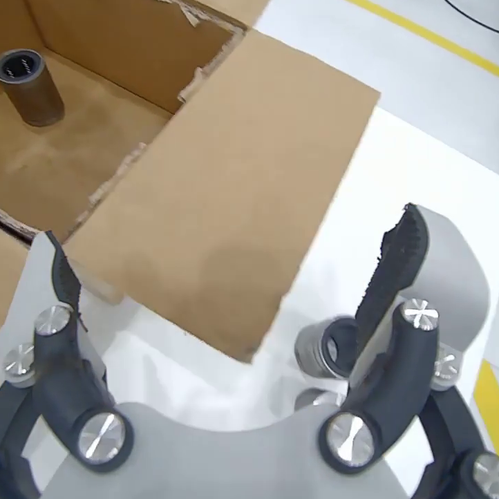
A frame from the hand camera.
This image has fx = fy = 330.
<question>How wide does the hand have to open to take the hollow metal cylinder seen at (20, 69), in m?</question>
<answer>Looks like 0.048 meters.</answer>
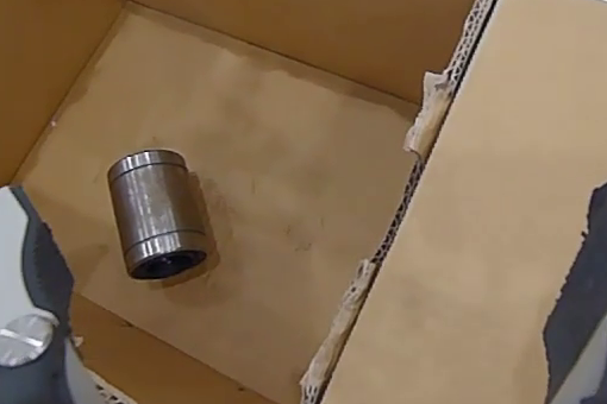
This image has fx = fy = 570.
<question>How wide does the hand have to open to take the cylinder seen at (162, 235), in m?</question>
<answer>Looks like 0.050 meters.</answer>
